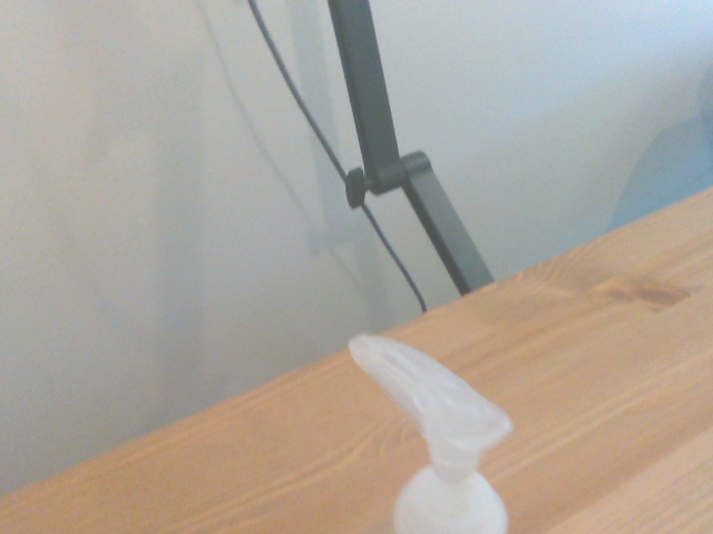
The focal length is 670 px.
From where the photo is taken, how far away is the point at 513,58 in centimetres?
83.0

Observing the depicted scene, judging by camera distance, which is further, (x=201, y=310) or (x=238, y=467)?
(x=201, y=310)

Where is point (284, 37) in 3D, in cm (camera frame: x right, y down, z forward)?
(-6.7, -23.5, 66.8)

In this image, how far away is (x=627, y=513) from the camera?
32.4cm

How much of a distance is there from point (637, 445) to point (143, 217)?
0.511m

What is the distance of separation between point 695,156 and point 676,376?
0.847 metres

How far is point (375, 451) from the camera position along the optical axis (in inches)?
14.20

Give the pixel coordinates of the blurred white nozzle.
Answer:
(430,406)

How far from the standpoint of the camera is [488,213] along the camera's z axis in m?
0.949

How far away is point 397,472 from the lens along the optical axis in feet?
1.144

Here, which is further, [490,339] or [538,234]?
[538,234]

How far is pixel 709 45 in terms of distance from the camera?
100.7cm

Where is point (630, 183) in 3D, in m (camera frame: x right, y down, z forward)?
(0.439, -0.146, 1.078)

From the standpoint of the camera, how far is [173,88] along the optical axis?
636mm

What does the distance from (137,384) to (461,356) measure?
48.5cm

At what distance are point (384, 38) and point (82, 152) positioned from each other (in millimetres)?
332

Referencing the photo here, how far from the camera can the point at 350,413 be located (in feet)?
1.258

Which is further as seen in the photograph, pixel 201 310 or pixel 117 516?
pixel 201 310
